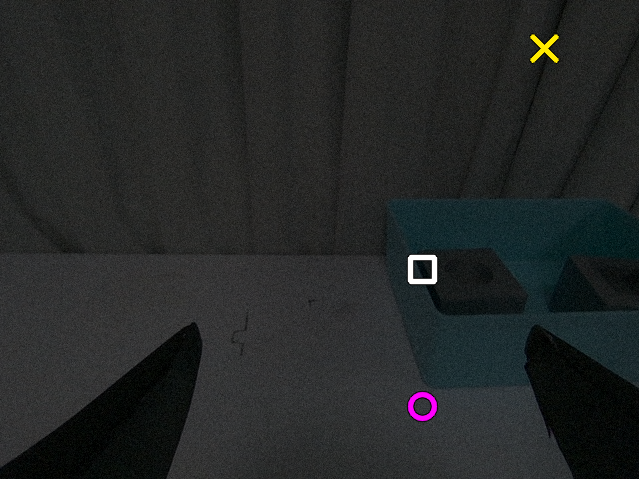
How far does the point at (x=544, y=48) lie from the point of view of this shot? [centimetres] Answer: 44.4
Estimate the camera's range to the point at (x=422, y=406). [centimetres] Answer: 37.9
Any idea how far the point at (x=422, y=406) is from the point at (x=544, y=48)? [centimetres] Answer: 41.2
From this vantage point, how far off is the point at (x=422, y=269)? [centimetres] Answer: 43.9
